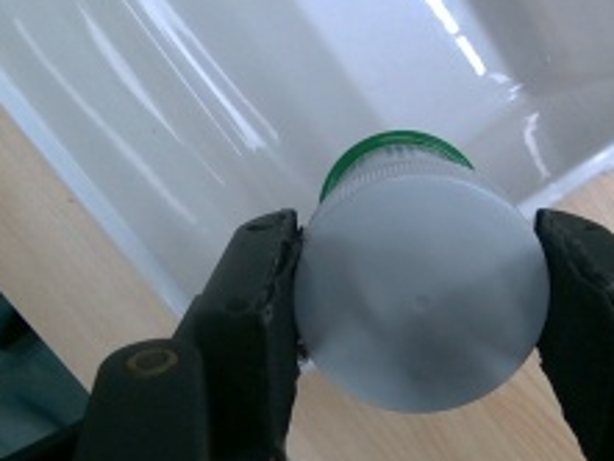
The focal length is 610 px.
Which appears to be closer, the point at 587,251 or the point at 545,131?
the point at 587,251

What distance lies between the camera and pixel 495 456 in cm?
32.3

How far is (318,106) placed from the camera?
29.0 centimetres

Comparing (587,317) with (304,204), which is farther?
(304,204)

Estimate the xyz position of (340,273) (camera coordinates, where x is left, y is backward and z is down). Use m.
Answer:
(-0.005, -0.087, 0.006)

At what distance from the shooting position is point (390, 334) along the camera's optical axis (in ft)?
0.288

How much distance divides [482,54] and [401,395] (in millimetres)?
225

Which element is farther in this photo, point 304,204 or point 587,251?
point 304,204

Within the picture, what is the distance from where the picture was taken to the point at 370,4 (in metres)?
0.277

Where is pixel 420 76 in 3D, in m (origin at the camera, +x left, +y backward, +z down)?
(-0.054, -0.281, -0.073)

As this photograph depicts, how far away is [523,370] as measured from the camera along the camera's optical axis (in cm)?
30.9

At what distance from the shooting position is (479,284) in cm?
8.5

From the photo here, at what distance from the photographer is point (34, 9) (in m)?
0.291

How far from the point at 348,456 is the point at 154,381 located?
28.9cm

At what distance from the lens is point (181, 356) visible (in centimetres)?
7.1

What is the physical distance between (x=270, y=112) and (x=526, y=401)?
0.201m

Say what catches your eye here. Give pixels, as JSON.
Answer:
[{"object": "green band", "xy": [407, 140]}]

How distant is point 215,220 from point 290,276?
22.1 centimetres
